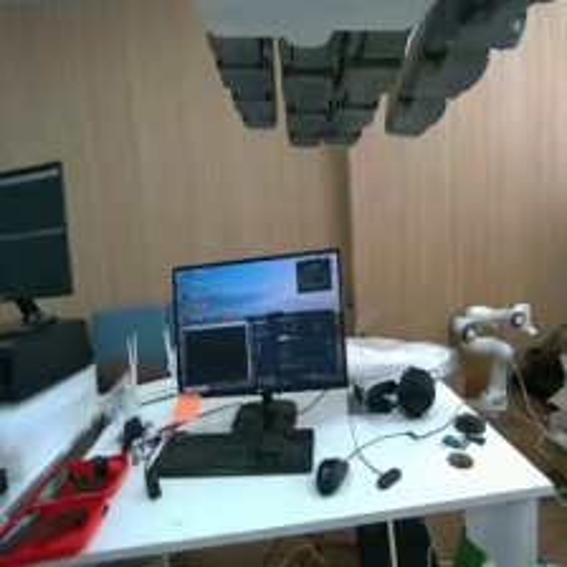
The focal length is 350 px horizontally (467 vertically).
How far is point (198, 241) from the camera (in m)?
2.792
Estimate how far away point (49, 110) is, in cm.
270.5
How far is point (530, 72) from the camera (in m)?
2.653
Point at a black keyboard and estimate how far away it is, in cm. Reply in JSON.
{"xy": [292, 451], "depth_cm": 93.2}
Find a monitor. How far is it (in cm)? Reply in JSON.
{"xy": [259, 325], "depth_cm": 110.1}
